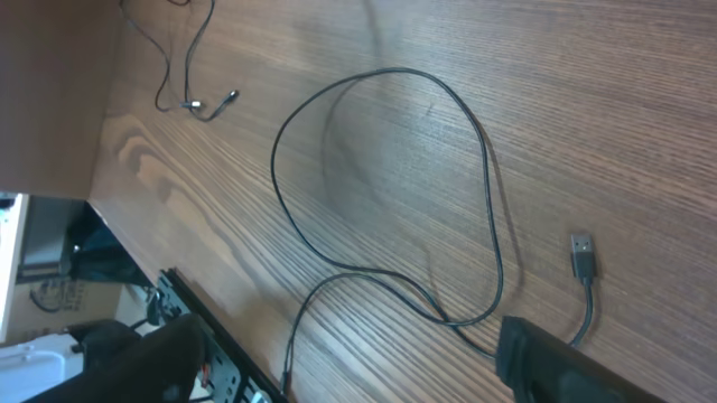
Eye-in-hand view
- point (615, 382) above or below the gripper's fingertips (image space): below
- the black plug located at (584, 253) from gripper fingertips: 22.1 cm
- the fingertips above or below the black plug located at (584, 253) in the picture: below
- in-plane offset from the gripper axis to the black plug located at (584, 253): right by 15.8 cm, down by 6.6 cm
